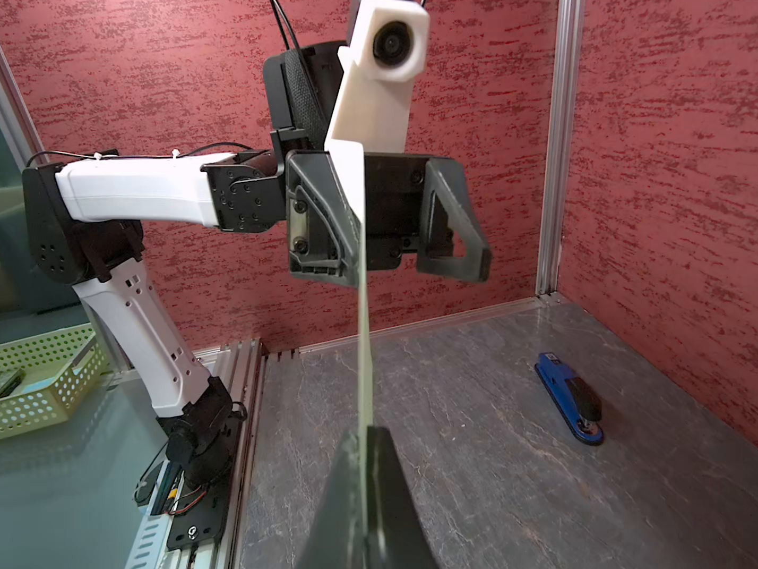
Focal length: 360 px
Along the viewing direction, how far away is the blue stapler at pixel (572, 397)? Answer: approx. 54.5 centimetres
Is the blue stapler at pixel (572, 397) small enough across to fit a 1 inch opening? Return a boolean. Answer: false
